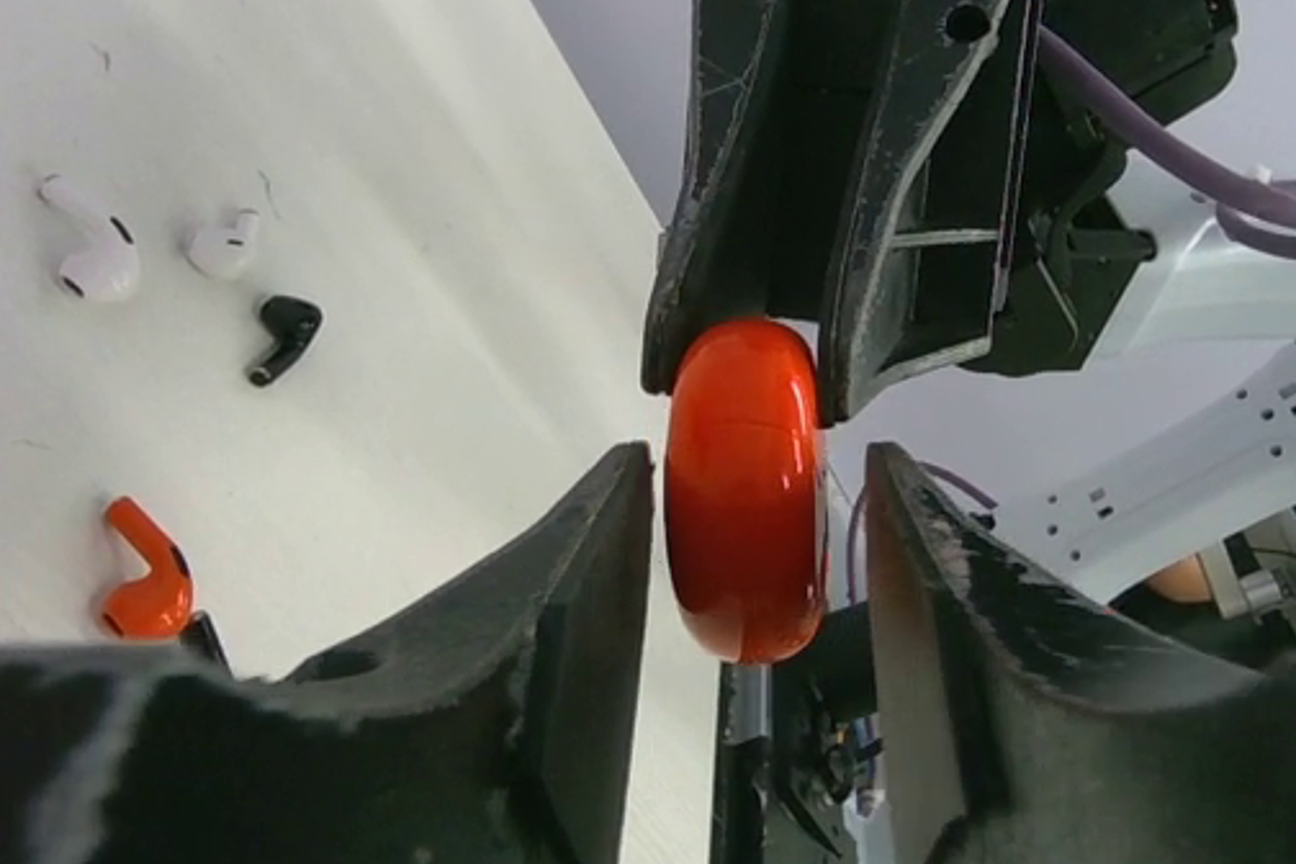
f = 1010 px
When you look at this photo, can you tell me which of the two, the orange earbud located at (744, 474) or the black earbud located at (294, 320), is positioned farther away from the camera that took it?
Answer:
It's the black earbud.
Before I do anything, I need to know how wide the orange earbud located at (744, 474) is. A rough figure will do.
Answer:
I'd estimate 2 centimetres.
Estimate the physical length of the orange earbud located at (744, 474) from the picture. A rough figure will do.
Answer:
It's about 5 centimetres long.
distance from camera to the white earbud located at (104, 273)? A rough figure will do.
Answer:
I'd say 23 centimetres.
